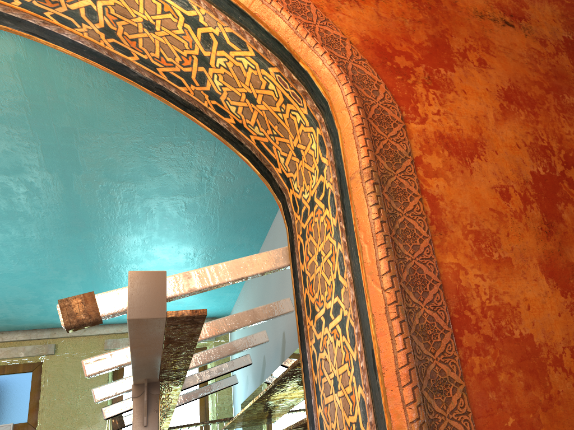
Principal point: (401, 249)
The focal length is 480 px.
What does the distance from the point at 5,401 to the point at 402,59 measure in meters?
8.58

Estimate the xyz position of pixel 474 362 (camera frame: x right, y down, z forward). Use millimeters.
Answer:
(325, 496, 2085)

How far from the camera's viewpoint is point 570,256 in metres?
2.65

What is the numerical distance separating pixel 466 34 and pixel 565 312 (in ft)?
6.23

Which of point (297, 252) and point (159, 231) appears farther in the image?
point (159, 231)

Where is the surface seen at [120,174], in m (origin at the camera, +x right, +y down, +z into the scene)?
(-2.75, -0.72, 4.65)

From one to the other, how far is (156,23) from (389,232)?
1.94 m

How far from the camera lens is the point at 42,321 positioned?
763cm

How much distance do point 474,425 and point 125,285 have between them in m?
6.71

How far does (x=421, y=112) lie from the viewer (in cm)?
261

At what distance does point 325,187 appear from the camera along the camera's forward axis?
2.55 m

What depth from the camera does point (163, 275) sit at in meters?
2.51

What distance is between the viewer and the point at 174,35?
109 inches

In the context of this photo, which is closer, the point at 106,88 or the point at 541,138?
the point at 541,138

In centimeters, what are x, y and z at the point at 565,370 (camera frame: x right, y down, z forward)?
(79, 58, 229)

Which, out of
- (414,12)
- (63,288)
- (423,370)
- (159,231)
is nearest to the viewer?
(423,370)

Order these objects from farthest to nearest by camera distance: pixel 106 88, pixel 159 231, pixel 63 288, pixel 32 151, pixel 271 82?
1. pixel 63 288
2. pixel 159 231
3. pixel 32 151
4. pixel 106 88
5. pixel 271 82

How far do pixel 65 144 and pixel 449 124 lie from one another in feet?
11.5

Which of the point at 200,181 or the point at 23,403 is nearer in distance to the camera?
the point at 200,181

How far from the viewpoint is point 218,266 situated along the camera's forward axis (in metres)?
3.04

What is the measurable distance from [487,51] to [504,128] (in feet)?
2.11

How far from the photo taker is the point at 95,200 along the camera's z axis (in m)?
4.94

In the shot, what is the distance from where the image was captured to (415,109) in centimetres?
260
